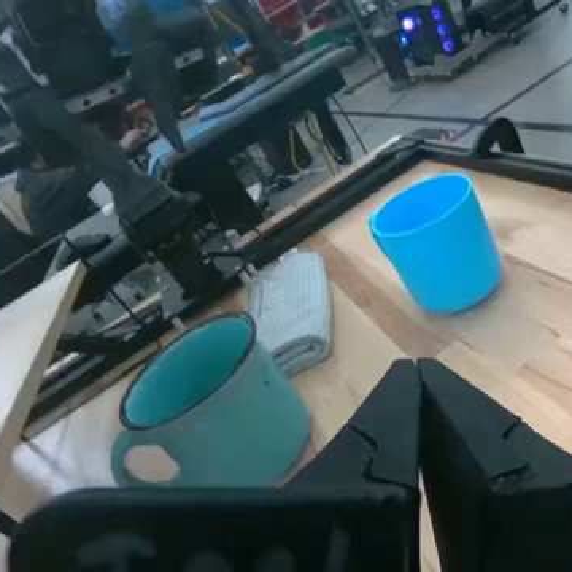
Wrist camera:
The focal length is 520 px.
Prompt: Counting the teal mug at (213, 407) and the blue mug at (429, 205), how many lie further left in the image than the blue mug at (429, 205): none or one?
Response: one

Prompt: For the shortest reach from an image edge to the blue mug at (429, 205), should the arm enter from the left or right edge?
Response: right

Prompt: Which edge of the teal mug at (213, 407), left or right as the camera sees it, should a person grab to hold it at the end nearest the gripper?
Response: right

